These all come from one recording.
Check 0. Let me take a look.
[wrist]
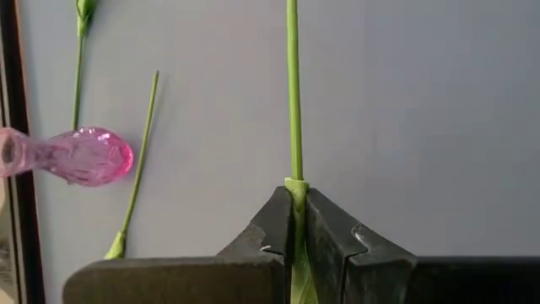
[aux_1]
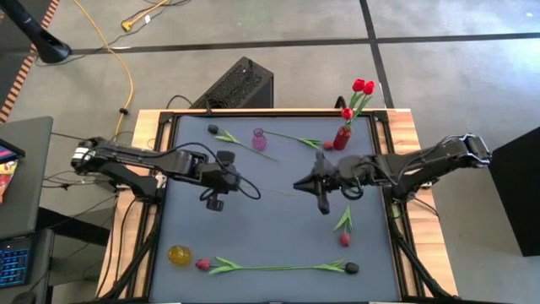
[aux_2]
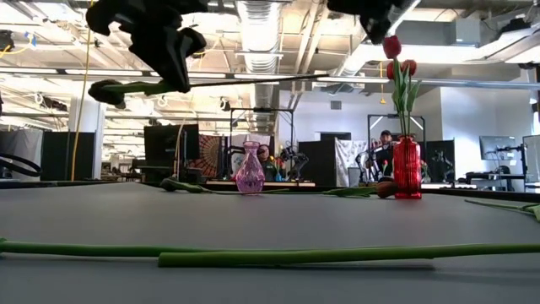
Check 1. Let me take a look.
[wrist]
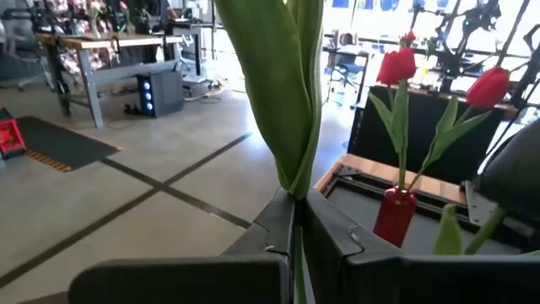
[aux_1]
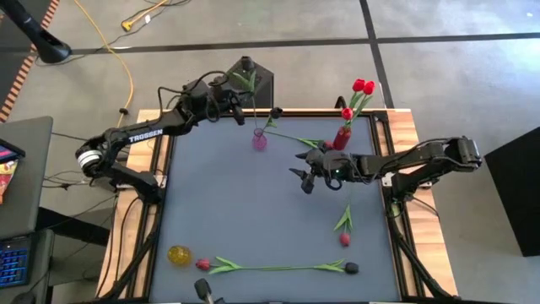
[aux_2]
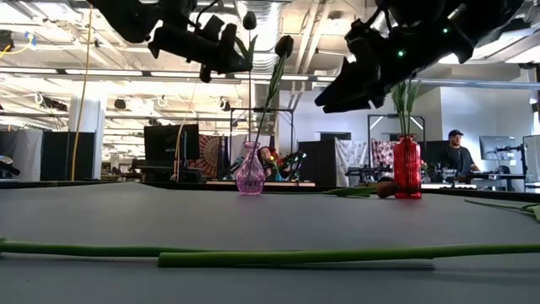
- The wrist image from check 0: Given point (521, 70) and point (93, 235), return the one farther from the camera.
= point (93, 235)
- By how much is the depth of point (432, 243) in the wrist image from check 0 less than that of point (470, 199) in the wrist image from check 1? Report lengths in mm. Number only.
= 398
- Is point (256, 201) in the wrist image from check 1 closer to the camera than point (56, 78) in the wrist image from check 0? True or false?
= false
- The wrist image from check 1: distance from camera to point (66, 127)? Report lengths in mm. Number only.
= 2920
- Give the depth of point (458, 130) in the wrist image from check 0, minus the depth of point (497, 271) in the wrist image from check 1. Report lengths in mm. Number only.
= 191
